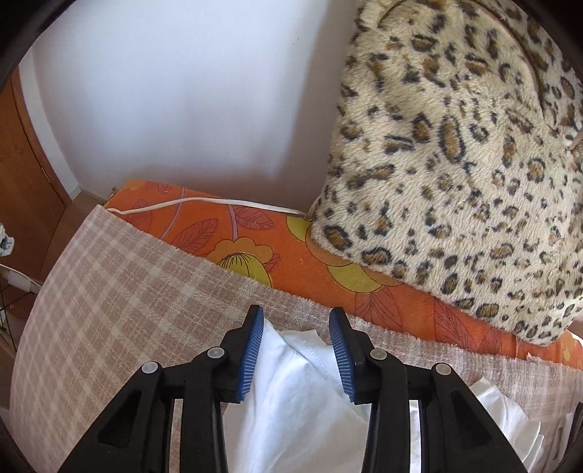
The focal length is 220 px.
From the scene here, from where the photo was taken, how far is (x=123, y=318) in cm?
16.0

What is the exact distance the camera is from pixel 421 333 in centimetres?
15.7

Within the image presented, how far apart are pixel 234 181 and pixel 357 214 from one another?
246mm

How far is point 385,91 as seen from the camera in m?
0.113

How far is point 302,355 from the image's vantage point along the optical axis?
140mm

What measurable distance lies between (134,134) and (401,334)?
0.566 metres

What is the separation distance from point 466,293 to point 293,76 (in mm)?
270

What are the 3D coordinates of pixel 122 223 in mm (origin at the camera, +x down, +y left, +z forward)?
(-38, 228, 235)

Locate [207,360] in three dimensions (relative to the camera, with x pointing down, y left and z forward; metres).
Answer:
(0.039, 0.031, 0.070)

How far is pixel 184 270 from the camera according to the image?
191mm

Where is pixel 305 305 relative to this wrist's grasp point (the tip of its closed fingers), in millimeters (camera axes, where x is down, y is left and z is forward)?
(5, -9, 43)

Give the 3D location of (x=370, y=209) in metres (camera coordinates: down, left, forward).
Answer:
(-0.033, -0.059, 0.162)

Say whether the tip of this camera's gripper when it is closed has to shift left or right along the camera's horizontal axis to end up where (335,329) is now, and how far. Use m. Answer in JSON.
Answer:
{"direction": "right", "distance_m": 0.019}

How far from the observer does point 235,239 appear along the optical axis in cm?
21.6

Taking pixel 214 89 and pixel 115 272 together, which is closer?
pixel 115 272

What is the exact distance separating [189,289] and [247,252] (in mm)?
64

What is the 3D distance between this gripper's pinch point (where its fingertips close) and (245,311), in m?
0.056

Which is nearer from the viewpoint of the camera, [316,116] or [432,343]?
[432,343]

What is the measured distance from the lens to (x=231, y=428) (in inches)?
4.15

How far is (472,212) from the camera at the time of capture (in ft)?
0.420

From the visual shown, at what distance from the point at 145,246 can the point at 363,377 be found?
24.1 cm

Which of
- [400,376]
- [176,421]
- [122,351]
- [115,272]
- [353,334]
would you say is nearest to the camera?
[400,376]

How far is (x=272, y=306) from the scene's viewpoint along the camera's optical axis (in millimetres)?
171

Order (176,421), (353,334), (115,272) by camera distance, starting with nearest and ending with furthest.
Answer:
(353,334)
(176,421)
(115,272)

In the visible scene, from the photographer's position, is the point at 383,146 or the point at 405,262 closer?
the point at 383,146

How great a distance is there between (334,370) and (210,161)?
346 mm

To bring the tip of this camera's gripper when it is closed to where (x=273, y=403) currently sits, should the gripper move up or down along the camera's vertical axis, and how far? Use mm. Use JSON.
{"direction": "down", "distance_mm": 63}
